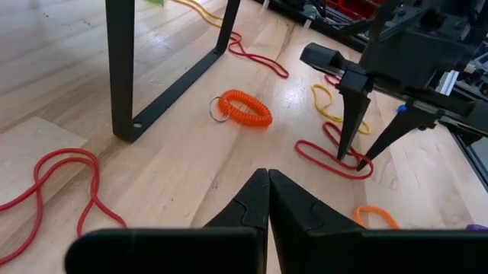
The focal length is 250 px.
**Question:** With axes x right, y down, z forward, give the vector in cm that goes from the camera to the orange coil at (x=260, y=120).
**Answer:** [1.5, -1.9, 25.2]

